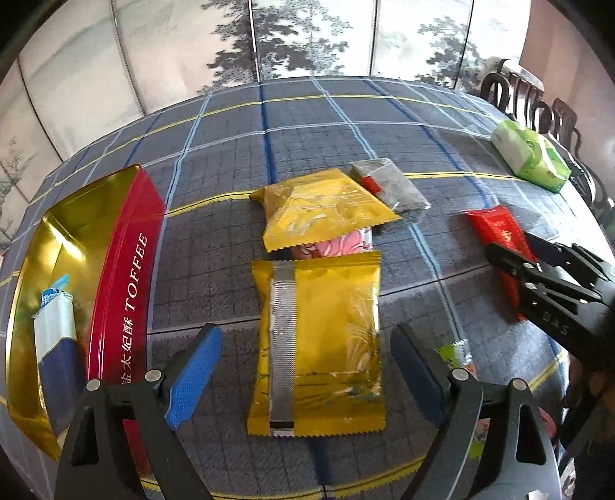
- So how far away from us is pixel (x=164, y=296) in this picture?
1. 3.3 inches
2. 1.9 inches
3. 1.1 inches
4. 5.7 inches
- 4
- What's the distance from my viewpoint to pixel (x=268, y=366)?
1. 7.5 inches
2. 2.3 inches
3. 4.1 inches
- 3
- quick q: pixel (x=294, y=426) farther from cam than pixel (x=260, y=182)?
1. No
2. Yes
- 1
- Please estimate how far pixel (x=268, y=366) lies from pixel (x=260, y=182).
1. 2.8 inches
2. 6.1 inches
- 2
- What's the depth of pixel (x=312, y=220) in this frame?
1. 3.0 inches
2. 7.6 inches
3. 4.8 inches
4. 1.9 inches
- 3
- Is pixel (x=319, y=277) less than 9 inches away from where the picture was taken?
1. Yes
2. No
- 1
